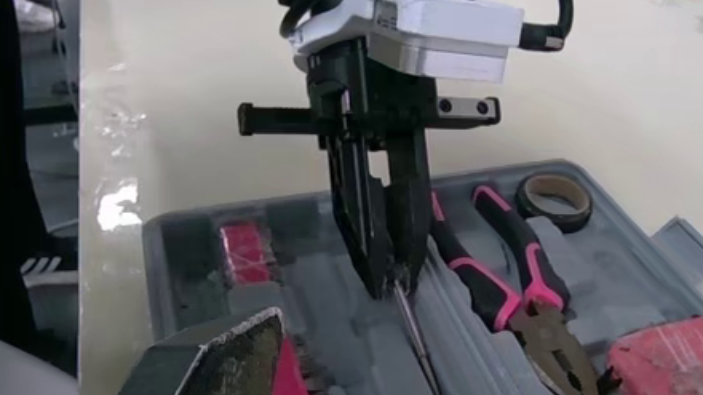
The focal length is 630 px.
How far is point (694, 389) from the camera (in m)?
0.258
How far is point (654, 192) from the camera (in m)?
0.410
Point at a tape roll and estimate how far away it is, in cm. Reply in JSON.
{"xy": [542, 194], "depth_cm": 35.4}
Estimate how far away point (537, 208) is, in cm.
33.9
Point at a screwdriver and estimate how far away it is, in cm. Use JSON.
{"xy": [417, 344], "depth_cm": 26.8}
